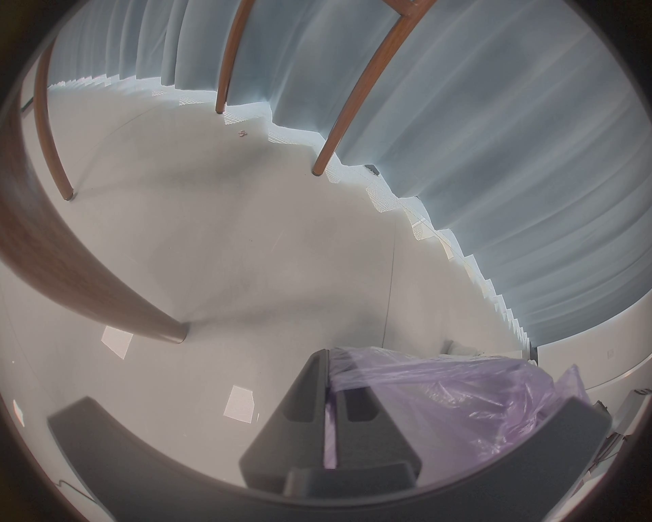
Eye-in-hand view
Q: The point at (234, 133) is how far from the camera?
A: 14.1 inches
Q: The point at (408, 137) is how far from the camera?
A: 13.8 inches
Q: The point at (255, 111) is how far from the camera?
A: 16.5 inches
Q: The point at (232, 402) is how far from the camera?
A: 6.8 inches
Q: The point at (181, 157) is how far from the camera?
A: 10.5 inches
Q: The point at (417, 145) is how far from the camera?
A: 13.5 inches
